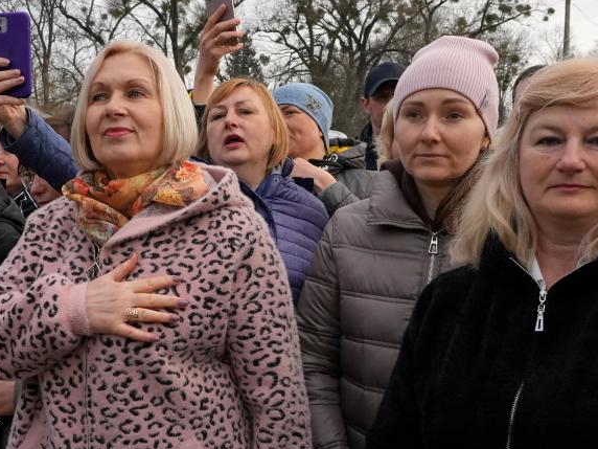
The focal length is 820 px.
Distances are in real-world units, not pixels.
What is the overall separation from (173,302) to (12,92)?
1.04m

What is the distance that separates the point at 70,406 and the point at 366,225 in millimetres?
934

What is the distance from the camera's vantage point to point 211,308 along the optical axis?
6.35 ft

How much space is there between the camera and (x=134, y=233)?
1.97 m

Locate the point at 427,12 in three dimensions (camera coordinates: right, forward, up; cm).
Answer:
(475, 3264, 804)

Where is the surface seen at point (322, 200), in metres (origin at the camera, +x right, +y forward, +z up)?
(0.09, 3.45, 0.10)

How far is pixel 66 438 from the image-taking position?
192 centimetres

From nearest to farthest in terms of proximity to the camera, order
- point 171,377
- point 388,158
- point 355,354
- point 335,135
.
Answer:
point 171,377 < point 355,354 < point 388,158 < point 335,135

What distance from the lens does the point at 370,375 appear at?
2.19 m

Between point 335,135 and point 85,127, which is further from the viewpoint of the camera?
point 335,135

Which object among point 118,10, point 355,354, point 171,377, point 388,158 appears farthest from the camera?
point 118,10

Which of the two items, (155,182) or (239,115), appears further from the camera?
(239,115)

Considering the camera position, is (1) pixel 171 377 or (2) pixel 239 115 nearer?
(1) pixel 171 377

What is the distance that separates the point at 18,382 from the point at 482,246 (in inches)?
54.7

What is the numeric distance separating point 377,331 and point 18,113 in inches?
54.0

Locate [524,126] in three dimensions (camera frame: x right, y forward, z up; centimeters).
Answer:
(48, 186, 21)

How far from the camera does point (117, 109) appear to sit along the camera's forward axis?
2089 mm

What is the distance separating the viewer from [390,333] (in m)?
2.17

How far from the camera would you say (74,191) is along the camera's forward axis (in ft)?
6.85

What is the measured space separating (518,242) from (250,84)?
1460mm

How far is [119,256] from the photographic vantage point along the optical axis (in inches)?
78.8

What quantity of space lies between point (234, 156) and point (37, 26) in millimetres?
30143

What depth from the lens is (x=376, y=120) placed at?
515cm
